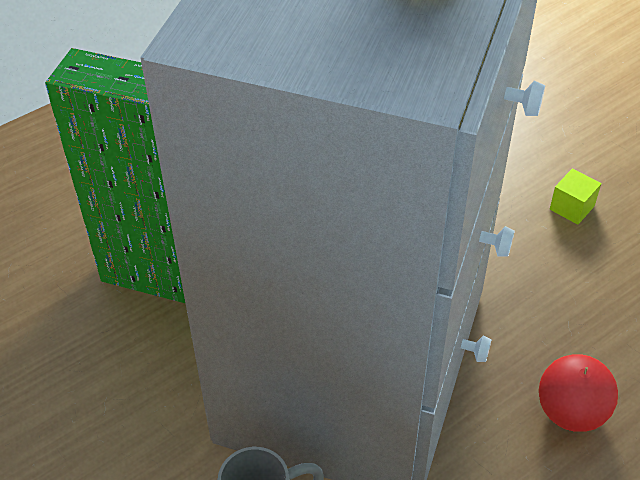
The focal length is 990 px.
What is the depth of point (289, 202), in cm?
71.8
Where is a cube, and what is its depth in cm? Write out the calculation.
Pixel: (575, 196)
Endpoints: (564, 216), (585, 175)
Apparent size = sqrt((585 - 564)^2 + (216 - 175)^2) = 46 px
True size ≈ 5.7 cm
Depth = focal length * true size / apparent size = 990 * 5.7 / 46 = 122.7 cm
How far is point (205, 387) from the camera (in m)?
0.96
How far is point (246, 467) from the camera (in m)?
0.95
